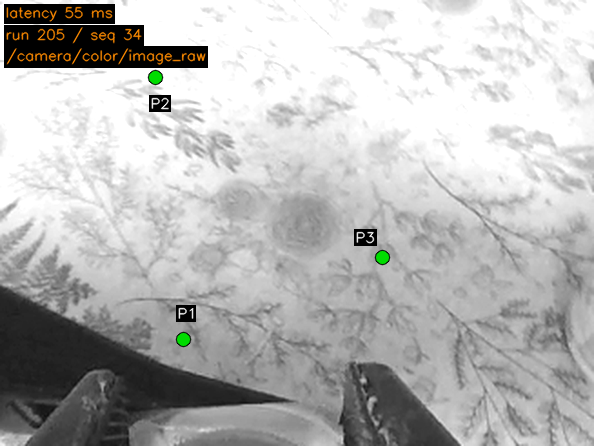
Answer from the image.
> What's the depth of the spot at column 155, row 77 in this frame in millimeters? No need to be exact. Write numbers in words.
four hundred fifty-two millimetres
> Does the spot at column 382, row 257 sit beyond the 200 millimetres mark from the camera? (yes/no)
yes
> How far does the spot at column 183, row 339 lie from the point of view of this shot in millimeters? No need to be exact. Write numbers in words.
three hundred sixty-four millimetres
